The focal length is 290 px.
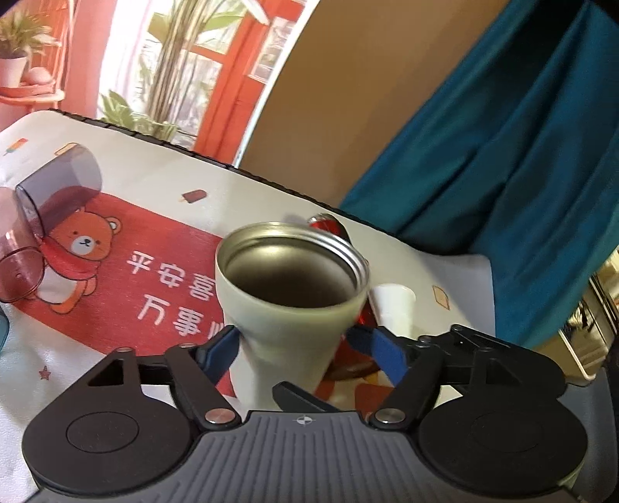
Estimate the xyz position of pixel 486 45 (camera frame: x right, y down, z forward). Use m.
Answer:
(0.233, -0.284, 0.239)

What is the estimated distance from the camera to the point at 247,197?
15.26 inches

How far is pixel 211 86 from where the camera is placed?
0.478m

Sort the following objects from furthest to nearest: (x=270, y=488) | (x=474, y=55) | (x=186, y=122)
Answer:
(x=186, y=122)
(x=474, y=55)
(x=270, y=488)

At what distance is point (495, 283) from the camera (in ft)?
1.477

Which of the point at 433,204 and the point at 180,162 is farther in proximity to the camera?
the point at 433,204

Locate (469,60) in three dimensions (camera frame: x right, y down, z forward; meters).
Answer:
(0.210, -0.265, 0.262)

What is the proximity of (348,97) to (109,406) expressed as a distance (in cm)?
50.0

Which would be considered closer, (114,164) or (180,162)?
(114,164)

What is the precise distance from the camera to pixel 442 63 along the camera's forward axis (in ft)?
1.024

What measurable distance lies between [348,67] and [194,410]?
510mm

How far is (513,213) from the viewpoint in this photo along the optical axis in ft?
1.133

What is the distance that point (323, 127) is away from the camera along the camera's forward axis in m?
0.475

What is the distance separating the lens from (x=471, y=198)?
383 millimetres

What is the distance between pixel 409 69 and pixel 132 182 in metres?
0.422

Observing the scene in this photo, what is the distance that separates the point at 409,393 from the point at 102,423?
7.9cm

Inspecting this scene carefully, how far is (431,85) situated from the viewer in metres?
0.335

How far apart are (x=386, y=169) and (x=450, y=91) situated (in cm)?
15.9

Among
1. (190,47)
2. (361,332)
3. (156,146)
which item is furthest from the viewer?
(190,47)

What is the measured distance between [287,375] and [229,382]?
0.102 m

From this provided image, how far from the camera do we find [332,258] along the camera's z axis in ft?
0.565

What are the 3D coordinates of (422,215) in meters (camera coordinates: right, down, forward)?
(0.191, -0.079, 0.454)
